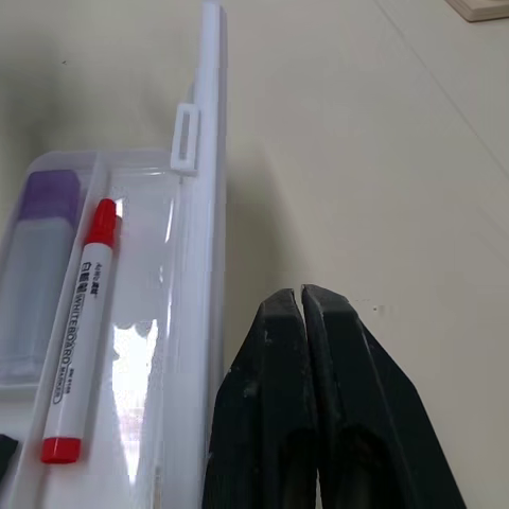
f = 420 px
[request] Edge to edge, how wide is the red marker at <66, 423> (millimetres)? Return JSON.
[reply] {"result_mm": 14}
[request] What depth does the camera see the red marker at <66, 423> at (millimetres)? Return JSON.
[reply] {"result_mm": 155}
